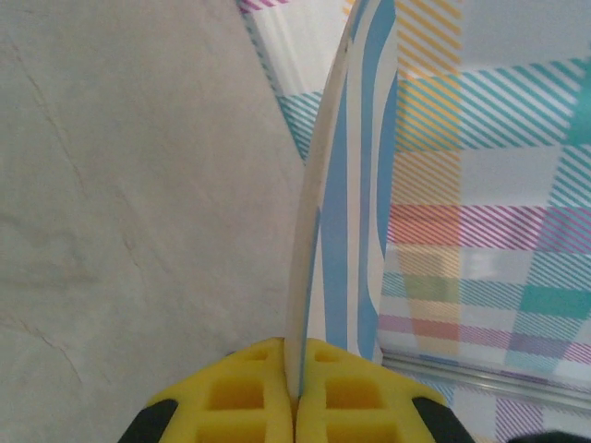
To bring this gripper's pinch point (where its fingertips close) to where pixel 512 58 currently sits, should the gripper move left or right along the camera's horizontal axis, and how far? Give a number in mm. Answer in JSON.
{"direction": "right", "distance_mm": 177}

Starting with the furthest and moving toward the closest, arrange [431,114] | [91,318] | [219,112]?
[431,114] → [219,112] → [91,318]

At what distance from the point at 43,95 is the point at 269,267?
0.241 m

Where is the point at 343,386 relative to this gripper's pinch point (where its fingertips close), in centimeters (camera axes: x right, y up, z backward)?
(1.0, 0.3, 2.2)

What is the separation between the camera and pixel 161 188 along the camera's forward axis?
228 mm

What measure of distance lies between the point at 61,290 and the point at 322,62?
28.3 centimetres

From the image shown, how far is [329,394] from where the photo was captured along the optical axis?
70 millimetres

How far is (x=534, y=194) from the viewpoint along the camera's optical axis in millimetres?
386

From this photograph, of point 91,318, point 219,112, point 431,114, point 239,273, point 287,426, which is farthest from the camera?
point 431,114

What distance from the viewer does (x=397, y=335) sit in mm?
815

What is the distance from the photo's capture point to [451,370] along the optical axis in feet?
2.816

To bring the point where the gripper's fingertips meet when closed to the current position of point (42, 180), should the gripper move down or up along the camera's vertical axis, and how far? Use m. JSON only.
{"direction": "up", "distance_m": 0.054}

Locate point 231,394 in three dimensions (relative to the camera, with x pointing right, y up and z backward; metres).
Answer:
(-0.012, -0.034, -0.071)

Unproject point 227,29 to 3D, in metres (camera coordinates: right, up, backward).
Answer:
(-0.049, 0.152, -0.284)

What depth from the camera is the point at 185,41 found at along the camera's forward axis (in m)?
0.243

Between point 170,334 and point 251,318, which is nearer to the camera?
point 170,334

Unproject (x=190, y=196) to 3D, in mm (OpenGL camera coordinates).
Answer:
(-70, 19, -253)

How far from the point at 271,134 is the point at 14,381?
270 mm

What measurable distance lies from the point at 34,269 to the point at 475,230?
45.9cm

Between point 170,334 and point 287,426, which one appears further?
point 170,334

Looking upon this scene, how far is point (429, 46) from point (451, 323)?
55.0cm

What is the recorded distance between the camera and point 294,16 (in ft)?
1.019

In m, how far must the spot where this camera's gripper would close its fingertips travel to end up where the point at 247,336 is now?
0.251

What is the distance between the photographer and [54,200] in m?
0.169

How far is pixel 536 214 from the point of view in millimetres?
408

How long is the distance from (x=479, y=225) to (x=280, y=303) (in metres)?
0.268

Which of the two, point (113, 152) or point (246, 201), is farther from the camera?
point (246, 201)
